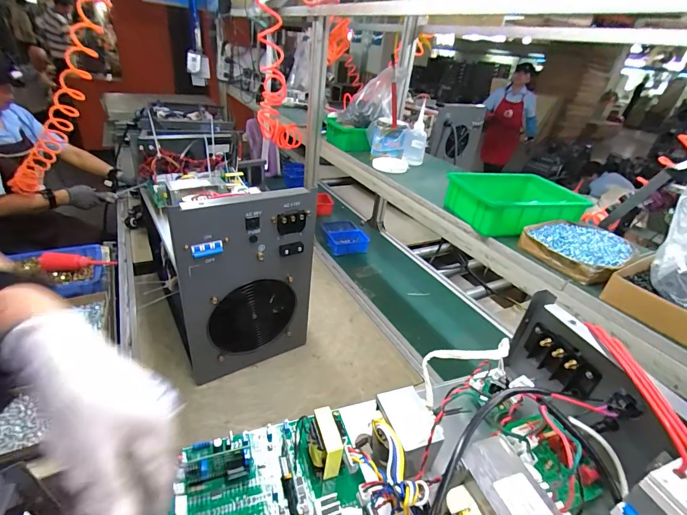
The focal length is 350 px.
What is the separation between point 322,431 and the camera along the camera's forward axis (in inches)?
12.96

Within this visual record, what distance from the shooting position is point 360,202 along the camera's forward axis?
2035mm

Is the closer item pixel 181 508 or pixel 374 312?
pixel 181 508

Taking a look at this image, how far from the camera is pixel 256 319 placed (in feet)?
2.60

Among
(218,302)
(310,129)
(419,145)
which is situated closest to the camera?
(218,302)

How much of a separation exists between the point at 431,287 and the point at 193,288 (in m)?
0.83

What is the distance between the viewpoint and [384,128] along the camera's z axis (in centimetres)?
100.0

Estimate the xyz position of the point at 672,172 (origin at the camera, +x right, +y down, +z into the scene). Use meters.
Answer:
(0.785, -0.202, 0.834)

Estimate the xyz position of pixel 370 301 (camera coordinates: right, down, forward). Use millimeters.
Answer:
(89, 144, 1135)

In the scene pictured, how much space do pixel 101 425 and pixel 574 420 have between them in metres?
0.43

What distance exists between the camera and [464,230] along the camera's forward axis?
726mm

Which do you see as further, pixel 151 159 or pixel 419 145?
pixel 419 145

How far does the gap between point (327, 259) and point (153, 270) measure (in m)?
0.60

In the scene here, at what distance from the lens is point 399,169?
3.247 ft

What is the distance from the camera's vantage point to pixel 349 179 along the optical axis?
2.17 metres

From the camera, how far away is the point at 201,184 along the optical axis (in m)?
0.78

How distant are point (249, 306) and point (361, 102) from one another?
731 millimetres

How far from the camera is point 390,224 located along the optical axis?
169.1 cm

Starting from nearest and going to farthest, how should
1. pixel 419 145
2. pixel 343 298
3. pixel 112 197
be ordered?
pixel 419 145
pixel 343 298
pixel 112 197

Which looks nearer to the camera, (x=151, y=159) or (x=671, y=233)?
(x=671, y=233)

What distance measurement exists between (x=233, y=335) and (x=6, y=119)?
1476 mm

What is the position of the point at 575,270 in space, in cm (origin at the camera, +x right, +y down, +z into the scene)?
(36.9, 2.1, 55.5)

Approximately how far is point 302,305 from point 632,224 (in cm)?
110.3
